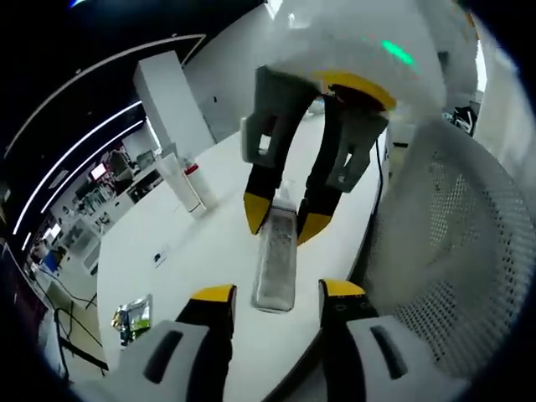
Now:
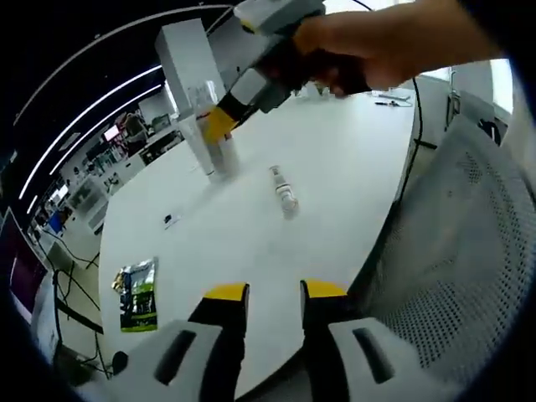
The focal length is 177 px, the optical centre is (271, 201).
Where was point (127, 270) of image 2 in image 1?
[124, 308]
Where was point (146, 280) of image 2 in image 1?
[143, 317]
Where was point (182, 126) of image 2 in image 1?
[160, 165]
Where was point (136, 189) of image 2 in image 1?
[125, 229]
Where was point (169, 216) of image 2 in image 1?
[158, 255]
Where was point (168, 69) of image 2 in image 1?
[148, 104]
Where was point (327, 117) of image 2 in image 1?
[302, 139]
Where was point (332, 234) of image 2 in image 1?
[311, 257]
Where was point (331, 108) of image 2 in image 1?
[305, 129]
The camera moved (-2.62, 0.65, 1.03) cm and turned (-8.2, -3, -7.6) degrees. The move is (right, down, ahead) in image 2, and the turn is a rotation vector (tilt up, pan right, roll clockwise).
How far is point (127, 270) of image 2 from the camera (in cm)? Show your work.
Same point in image 1: (124, 308)
Lens distortion: too large to triangulate
Depth by eye ≈ 27.9 cm
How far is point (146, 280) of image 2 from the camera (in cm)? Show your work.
Same point in image 1: (143, 317)
Lens distortion: too large to triangulate
Depth by eye ≈ 25.2 cm
